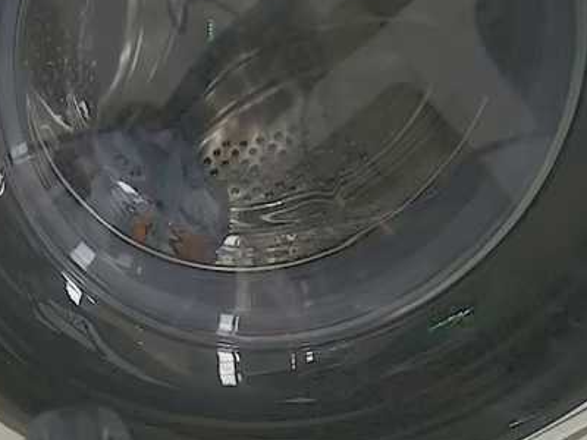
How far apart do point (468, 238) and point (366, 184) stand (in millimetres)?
59

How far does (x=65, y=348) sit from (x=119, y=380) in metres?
0.037

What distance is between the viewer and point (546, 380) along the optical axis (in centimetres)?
40.3

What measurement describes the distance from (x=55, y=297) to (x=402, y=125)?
0.684 feet

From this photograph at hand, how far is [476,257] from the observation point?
403mm

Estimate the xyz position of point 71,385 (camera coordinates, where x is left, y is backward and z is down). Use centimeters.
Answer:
(12.6, -39.2, 9.6)

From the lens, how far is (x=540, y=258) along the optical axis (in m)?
0.402

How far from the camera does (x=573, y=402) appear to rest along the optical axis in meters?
0.402

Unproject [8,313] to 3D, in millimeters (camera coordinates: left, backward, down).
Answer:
(158, -376, 52)

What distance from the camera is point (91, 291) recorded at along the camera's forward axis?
1.302 ft

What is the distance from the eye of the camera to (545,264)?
40.3 cm

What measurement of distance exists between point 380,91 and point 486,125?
2.14 inches

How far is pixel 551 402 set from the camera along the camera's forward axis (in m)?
0.401

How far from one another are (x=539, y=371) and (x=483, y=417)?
0.036m

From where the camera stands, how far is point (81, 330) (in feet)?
1.282

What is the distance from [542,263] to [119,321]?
0.222 meters

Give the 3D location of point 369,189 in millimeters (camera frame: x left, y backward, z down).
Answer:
(-39, -420, -15)

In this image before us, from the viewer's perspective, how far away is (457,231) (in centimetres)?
40.9
